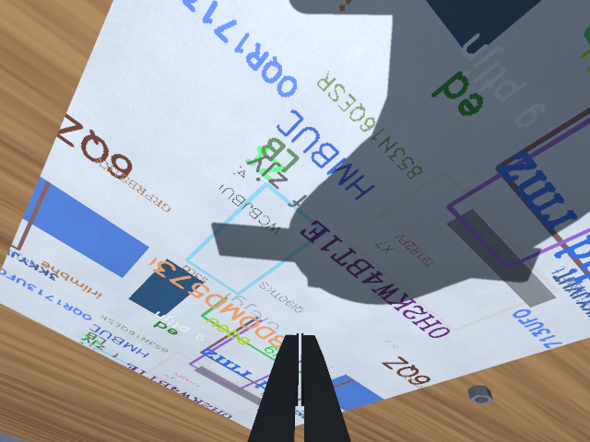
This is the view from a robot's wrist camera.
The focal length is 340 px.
dist the nut located at column 480, row 395 to the spot at column 265, row 303 ... 0.12 meters
real distance the spot at column 112, row 23 to the spot at column 374, row 242 ... 0.11 meters
direct distance the spot at column 164, row 309–the spot at column 406, row 235 ... 0.13 meters
estimated 3D distance, the spot at column 515, row 215 to the spot at column 129, row 135 ... 0.13 meters
camera depth of the spot at column 265, row 303 ... 0.16 meters
